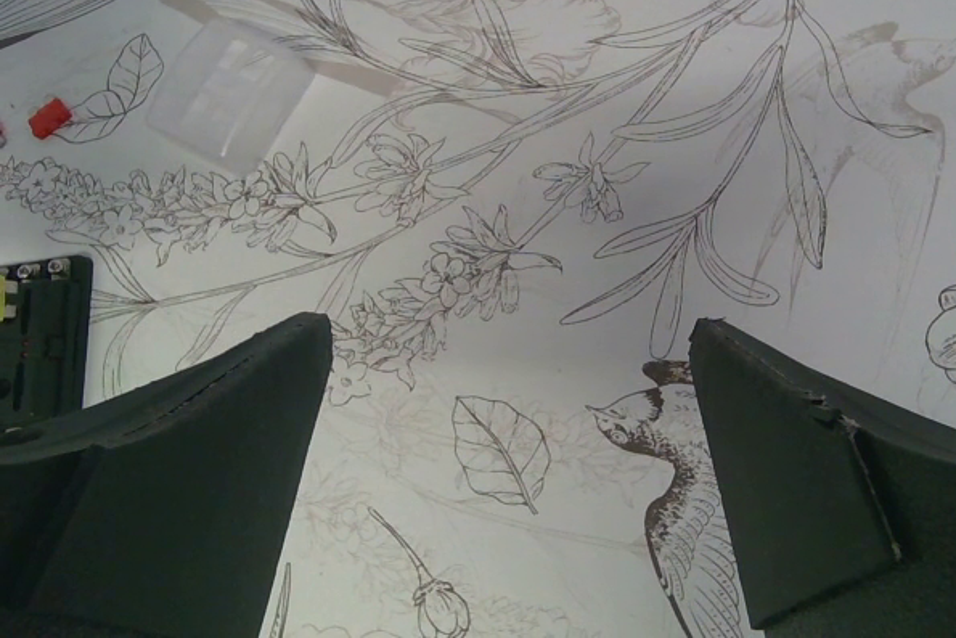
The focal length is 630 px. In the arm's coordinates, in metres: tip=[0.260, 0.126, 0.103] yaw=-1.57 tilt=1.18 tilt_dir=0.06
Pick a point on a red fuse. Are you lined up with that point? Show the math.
Red fuse: pixel (52, 116)
Going straight down, the gripper lands at: (542, 378)
Error right in the picture ≈ -0.237 m
Error up in the picture ≈ 0.127 m
Picture right, in the arm's axes = (cos(yaw), sin(yaw)) = (cos(-1.57), sin(-1.57)) = (0.001, -1.000)
Picture up, in the arm's axes = (-sin(yaw), cos(yaw)) = (1.000, 0.001)
Move = error right · picture right + error up · picture up = -0.237 · (0.001, -1.000) + 0.127 · (1.000, 0.001) = (0.127, 0.237) m
New position = tip + move = (0.260, 0.126) + (0.127, 0.237) = (0.387, 0.363) m
Length of the move = √(0.127² + 0.237²) = 0.269 m
Lined up (within 0.02 m)? 0.269 ≥ 0.02, so no
